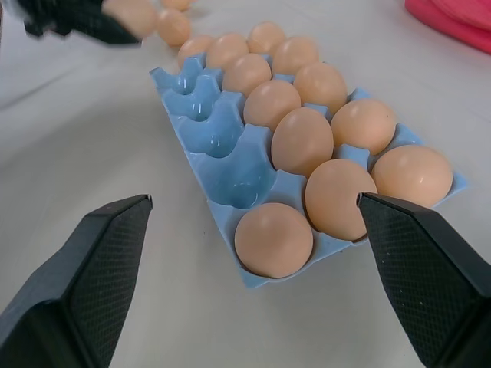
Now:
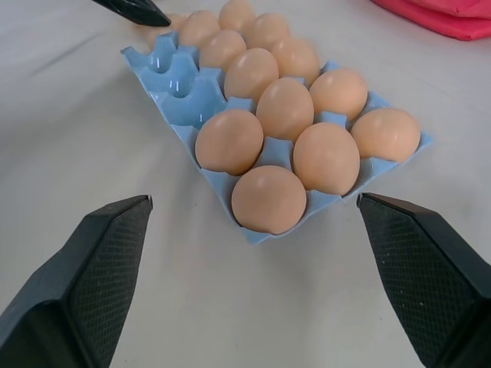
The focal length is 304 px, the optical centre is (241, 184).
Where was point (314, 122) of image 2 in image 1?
[332, 156]
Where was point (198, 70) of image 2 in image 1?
[220, 94]
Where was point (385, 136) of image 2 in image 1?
[410, 176]
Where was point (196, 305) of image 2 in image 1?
[190, 342]
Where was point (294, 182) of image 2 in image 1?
[301, 223]
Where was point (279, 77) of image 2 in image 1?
[301, 104]
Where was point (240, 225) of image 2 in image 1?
[241, 265]
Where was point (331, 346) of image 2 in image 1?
out of view
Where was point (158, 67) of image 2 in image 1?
[185, 87]
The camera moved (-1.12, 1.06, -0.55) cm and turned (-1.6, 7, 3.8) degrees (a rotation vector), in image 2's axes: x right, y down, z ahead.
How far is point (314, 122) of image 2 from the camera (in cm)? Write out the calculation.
Match in image 1: (332, 156)
Lens distortion: small
With the camera's turn undone = (332, 156) rotated by (1.6, -7, -3.8) degrees = (291, 144)
Disparity in x = 291 - 314 = -23 px
Pixels from centre = 291 - 241 = 50 px
Depth = (focal length · move right - pixels from centre · move ahead) / disparity = (304 · (-1.12) - 50 · (-0.55)) / (-23) = (-340.48 - (-27.5)) / (-23) = -312.98 / (-23) = 13.6 cm
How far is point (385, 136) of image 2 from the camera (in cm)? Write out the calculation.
Match in image 1: (410, 176)
Lens distortion: small
With the camera's turn undone = (410, 176) rotated by (1.6, -7, -3.8) degrees = (363, 159)
Disparity in y = 159 - 136 = 23 px
Pixels from centre = 159 - 184 = -25 px
Depth = (focal length · move down - pixels from centre · move ahead) / disparity = (304 · 1.06 - (-25) · (-0.55)) / 23 = (322.24 - 13.75) / 23 = 308.49 / 23 = 13.4 cm
